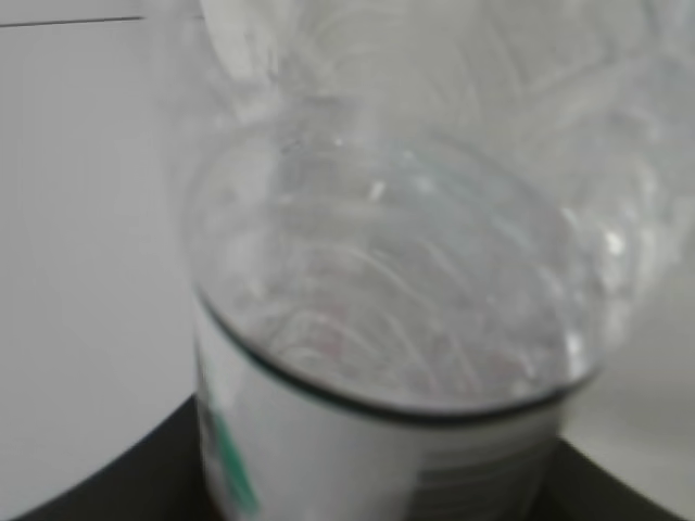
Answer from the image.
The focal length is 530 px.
Measured from the camera, the spot at pixel (x=651, y=443) is 20.5 cm away.
